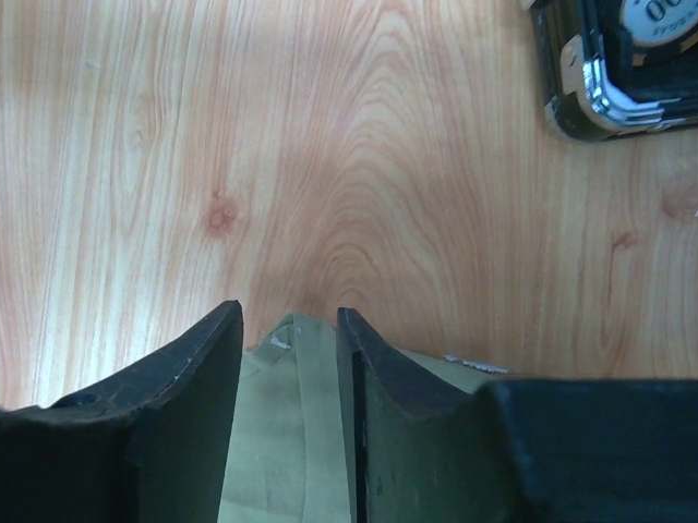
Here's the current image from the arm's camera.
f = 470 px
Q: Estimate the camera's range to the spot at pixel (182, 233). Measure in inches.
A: 6.6
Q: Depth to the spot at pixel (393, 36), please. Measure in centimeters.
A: 17.0
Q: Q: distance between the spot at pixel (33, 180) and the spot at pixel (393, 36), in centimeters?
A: 14.4
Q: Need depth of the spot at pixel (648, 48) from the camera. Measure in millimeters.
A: 155
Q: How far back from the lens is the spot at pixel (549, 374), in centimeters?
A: 17.0
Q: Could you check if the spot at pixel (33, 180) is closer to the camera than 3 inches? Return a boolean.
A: false
